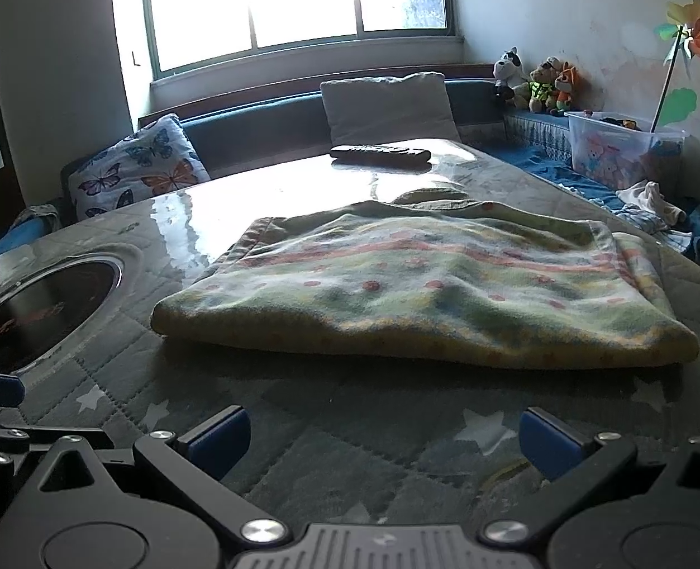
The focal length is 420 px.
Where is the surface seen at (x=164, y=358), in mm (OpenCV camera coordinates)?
(-118, 45, 241)

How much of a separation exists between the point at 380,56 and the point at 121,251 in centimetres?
252.8

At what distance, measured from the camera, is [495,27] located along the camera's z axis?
6.737 feet

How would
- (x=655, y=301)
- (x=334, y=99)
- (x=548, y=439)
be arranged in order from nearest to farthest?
(x=548, y=439), (x=655, y=301), (x=334, y=99)

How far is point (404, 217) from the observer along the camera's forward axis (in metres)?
0.32

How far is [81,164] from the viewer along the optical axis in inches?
66.65

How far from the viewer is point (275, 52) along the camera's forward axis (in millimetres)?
2304

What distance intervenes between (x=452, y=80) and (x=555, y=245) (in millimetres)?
1927

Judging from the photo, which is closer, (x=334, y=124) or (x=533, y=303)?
(x=533, y=303)

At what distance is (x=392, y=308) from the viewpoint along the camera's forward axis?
0.21 m

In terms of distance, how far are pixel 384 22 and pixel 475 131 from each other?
1.24 m

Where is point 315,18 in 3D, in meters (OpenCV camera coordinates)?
(-0.265, -1.780, 2.367)

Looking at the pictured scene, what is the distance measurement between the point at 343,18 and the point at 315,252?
2760 millimetres

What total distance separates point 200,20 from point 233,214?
8.423 ft

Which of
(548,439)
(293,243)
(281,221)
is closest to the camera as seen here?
(548,439)

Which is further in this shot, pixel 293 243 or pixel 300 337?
pixel 293 243

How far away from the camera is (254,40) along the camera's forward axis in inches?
92.68

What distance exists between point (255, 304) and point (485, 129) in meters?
2.01

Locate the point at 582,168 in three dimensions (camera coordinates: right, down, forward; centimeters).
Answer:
(87.0, -45.4, 135.3)

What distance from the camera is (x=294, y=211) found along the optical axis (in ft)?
1.44

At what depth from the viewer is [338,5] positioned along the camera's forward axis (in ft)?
7.69

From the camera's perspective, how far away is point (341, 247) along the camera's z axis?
28.8 centimetres

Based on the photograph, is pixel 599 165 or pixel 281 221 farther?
pixel 599 165
